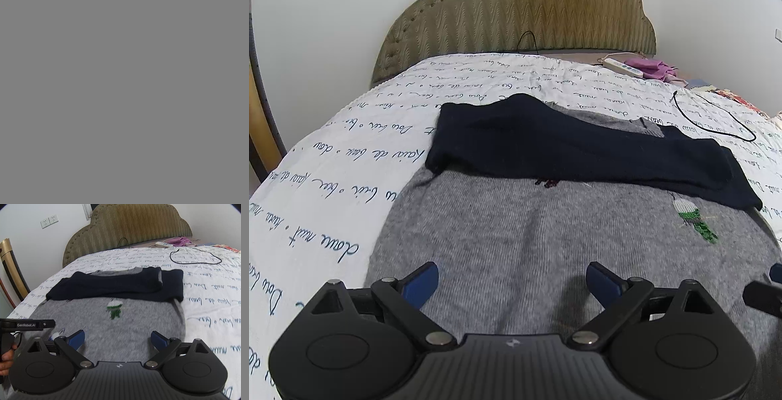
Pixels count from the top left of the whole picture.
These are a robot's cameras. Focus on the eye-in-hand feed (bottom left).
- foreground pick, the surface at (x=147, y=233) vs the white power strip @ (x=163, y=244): The white power strip @ (x=163, y=244)
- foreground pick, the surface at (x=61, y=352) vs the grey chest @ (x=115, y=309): The surface at (x=61, y=352)
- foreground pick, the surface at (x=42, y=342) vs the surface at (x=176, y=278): The surface at (x=42, y=342)
